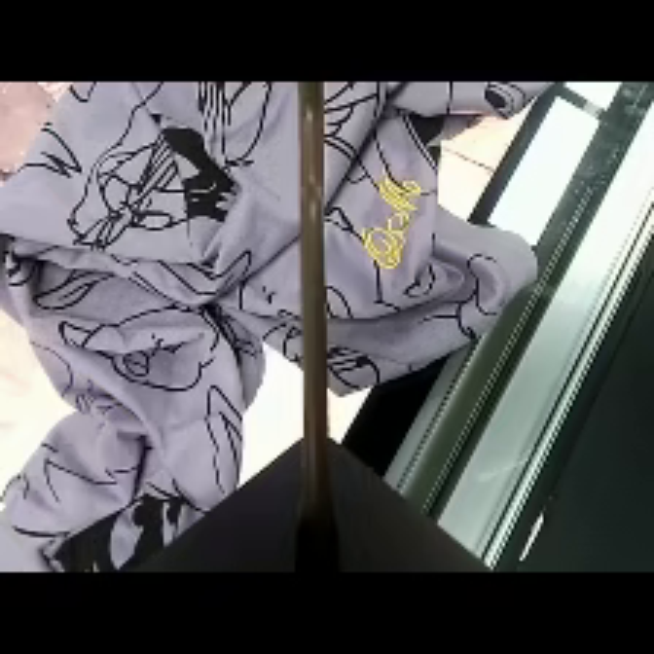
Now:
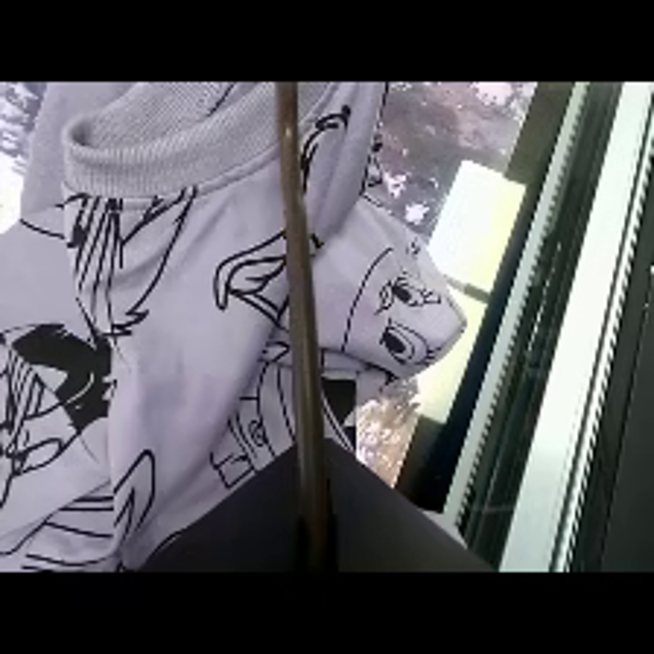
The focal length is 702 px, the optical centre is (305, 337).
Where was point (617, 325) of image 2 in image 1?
out of view
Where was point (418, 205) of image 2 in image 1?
out of view
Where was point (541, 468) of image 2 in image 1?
[620, 191]
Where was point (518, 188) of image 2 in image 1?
out of view
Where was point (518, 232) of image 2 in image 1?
out of view
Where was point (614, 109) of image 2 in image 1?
out of view
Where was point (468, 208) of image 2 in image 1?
out of view
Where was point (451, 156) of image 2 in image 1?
out of view
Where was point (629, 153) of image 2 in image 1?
out of view
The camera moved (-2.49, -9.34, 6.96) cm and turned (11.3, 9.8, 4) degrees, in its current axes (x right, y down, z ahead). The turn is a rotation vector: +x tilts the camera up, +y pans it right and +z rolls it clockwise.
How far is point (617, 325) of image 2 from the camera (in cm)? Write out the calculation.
Match in image 1: out of view, so can't triangulate
Depth: about 48.0 cm
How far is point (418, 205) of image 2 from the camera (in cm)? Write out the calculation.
Match in image 1: out of view, so can't triangulate
Depth: about 51.3 cm
